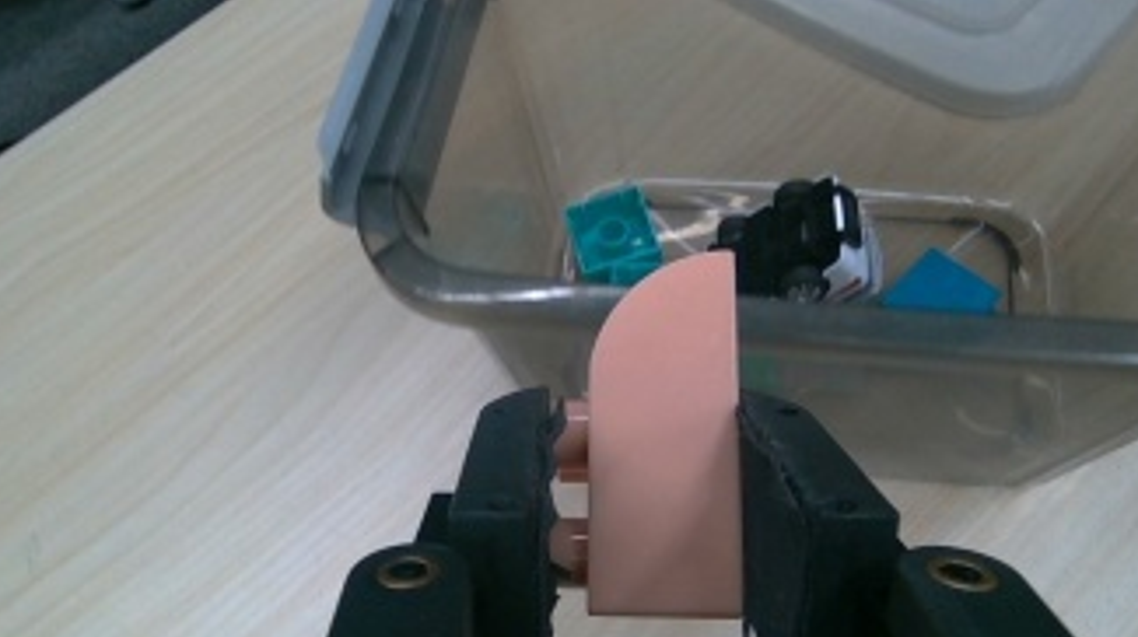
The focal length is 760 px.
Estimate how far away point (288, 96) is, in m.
0.392
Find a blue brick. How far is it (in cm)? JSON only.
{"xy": [936, 281], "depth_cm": 26.4}
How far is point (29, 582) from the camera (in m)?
0.300
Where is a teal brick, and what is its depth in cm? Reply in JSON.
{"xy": [611, 225], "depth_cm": 30.4}
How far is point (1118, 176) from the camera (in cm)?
31.1
